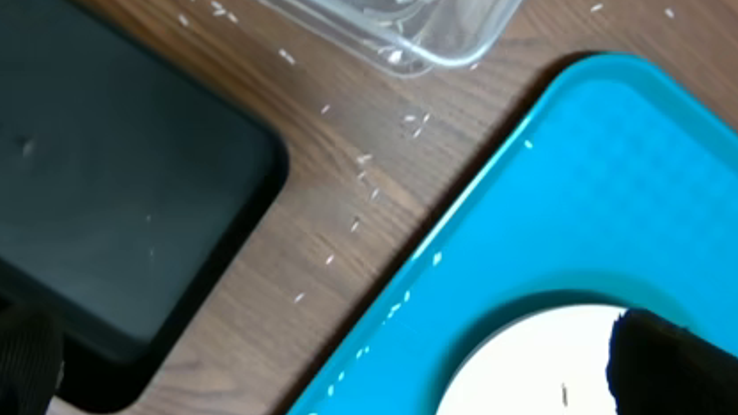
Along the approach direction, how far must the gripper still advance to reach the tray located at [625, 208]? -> The gripper's remaining advance to be level with the tray located at [625, 208] is 9.0 inches.
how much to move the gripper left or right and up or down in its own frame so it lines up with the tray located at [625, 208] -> The in-plane displacement from the gripper axis to the tray located at [625, 208] amounts to 7.1 inches right and 5.1 inches down.
